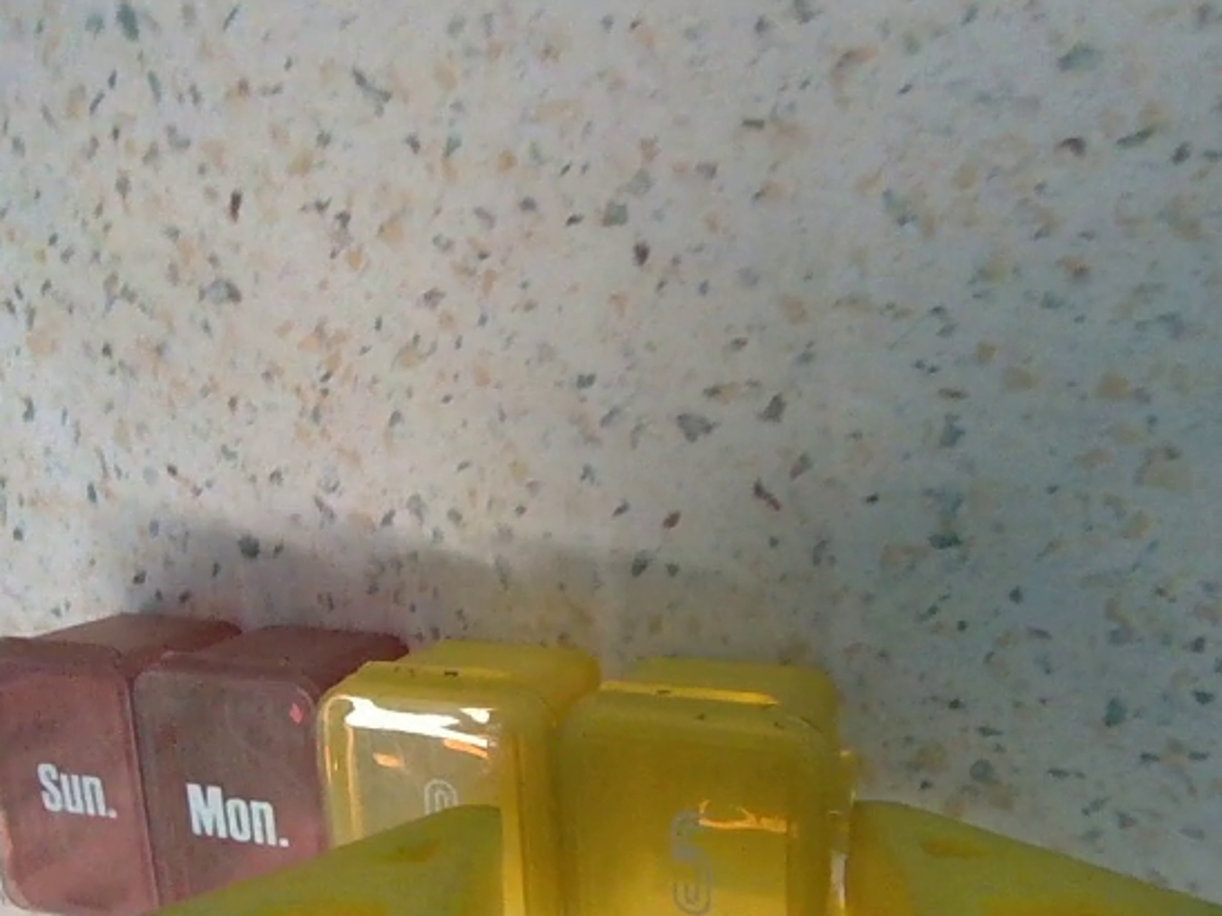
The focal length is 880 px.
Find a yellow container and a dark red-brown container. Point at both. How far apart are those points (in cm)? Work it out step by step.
Yellow container: at (700, 769), depth: about 8.7 cm
Dark red-brown container: at (56, 691), depth: about 11.4 cm
Difference in the image plane: about 8.4 cm
Depth difference = 11.4 - 8.7 = 2.7 cm
Straight-line distance = sqrt(difference in the image plane^2 + depth difference^2) = sqrt(8.4^2 + 2.7^2) = 8.8 cm
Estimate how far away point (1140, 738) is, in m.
0.095
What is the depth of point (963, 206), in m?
0.092
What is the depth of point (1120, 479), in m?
0.091
